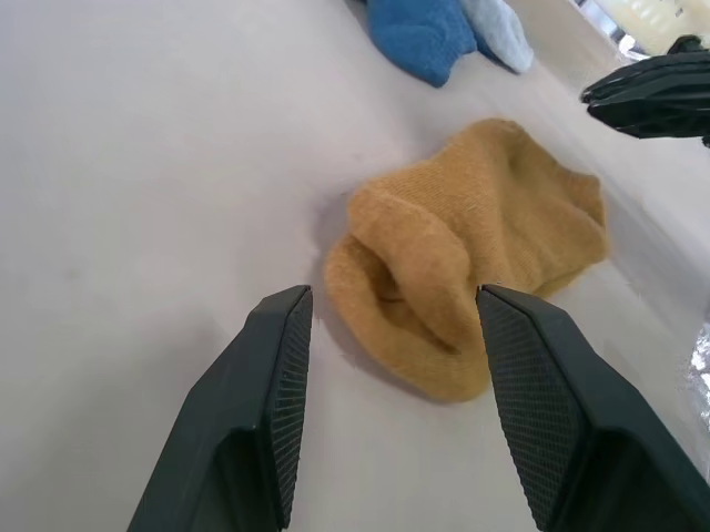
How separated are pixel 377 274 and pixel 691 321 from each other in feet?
0.757

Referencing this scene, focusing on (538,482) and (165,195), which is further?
(165,195)

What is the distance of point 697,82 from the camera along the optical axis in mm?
180

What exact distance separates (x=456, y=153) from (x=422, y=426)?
0.414 feet

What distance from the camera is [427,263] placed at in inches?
5.55

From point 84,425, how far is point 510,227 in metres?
0.178

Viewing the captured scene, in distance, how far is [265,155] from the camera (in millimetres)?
165

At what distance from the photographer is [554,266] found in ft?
0.668

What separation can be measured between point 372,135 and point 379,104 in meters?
0.032

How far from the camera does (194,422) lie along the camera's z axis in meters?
0.062

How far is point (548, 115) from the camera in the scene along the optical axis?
335 millimetres

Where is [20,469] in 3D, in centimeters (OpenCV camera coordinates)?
(-6.9, 4.1, 8.9)

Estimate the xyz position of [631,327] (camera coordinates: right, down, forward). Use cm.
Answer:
(14.8, 3.0, 23.0)

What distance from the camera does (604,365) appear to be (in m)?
0.067

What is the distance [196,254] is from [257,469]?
0.082 m

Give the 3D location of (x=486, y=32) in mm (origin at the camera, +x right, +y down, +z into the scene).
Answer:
(101, -183, 329)

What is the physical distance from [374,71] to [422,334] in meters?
0.170

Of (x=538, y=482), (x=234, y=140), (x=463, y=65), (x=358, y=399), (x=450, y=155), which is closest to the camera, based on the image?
(x=538, y=482)

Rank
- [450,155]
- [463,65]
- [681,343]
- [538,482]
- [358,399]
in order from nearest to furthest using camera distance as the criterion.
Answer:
1. [538,482]
2. [358,399]
3. [450,155]
4. [681,343]
5. [463,65]

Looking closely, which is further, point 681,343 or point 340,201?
point 681,343

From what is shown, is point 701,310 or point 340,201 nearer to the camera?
point 340,201

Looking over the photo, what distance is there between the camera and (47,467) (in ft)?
0.300

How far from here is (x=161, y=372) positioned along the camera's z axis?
0.110 meters
